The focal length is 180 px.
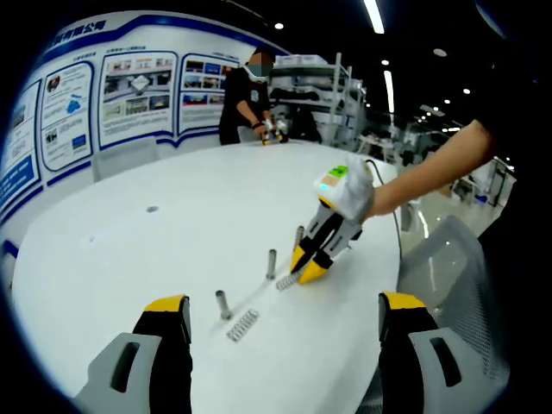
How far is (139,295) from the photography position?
0.678ft

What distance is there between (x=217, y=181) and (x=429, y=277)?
0.675 m

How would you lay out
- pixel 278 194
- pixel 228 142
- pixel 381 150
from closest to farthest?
pixel 278 194 < pixel 228 142 < pixel 381 150

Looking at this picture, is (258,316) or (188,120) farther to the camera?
(188,120)

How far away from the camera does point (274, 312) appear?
0.765 feet

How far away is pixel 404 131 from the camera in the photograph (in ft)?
12.208

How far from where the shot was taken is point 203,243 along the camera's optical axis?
343mm

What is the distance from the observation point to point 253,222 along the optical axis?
429 mm

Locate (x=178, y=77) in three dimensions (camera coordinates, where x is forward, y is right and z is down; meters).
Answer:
(1.481, -1.228, -1.603)

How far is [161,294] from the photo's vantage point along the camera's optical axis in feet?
0.730

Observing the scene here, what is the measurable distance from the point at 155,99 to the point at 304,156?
1.829 meters

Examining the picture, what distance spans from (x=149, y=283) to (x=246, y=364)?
204mm

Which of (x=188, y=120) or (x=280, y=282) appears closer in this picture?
(x=280, y=282)

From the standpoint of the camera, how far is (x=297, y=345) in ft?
0.624

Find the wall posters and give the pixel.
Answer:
(139,86)

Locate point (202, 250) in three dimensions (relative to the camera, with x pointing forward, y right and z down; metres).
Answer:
(0.325, -0.152, 0.075)

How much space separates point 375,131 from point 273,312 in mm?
5163

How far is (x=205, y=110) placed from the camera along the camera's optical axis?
2057 mm
